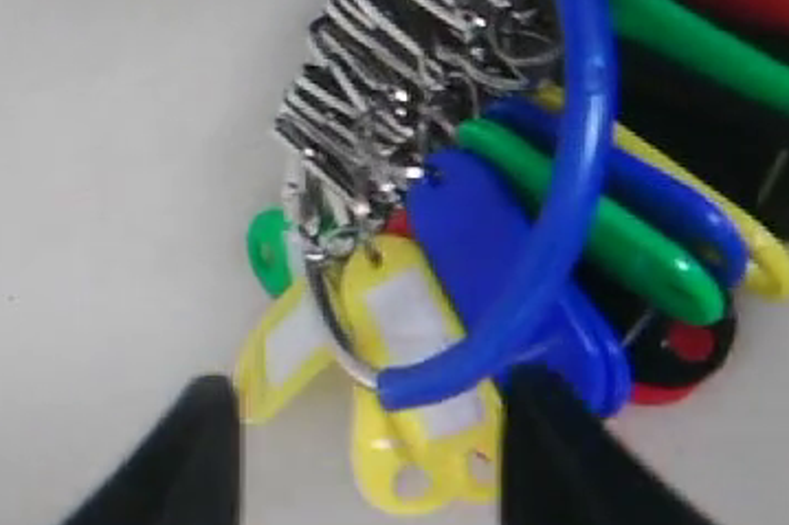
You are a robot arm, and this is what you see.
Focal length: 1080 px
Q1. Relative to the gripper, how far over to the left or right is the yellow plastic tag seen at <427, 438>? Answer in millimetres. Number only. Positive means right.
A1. +11

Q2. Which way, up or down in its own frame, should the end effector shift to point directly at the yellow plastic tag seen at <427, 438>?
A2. down

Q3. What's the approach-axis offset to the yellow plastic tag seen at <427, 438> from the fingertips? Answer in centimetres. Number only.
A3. 5.5

